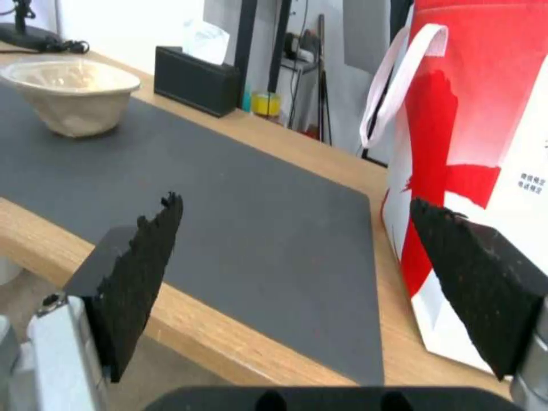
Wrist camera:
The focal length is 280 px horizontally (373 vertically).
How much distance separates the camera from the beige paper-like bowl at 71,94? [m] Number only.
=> 0.384
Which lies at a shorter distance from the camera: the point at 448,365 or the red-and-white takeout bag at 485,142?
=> red-and-white takeout bag at 485,142
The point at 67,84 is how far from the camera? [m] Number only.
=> 0.489
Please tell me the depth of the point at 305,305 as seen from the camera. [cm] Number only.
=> 31.8
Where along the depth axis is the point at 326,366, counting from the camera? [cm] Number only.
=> 26.7
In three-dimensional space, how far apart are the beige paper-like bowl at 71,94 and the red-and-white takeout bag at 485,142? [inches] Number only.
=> 20.0
